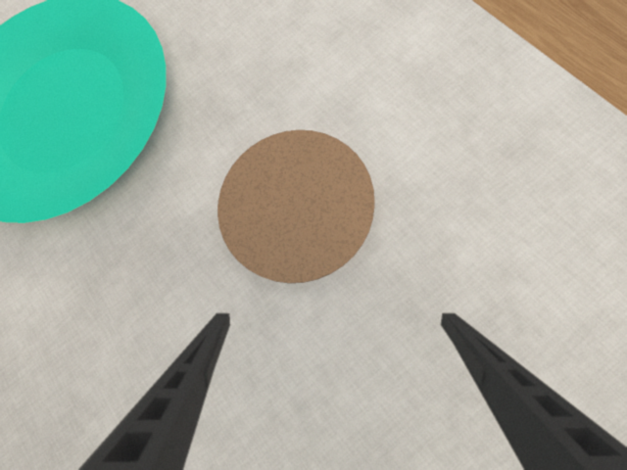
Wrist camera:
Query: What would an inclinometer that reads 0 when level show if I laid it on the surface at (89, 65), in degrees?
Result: 0°
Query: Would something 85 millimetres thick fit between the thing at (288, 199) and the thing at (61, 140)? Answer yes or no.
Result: no
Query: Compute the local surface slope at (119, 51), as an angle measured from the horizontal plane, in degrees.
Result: 24°
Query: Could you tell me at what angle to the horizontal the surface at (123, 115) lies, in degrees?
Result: 24°
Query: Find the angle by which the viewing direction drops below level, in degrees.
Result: 74°
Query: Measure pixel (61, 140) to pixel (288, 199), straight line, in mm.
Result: 167 millimetres
